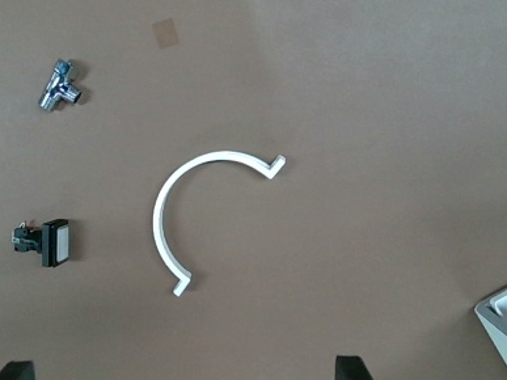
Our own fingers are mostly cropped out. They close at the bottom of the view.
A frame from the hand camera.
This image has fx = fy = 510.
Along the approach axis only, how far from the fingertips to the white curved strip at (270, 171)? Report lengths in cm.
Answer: Estimated 41.3 cm.
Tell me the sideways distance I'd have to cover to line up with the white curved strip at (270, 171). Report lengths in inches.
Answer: My estimate is 2.6 in to the right.
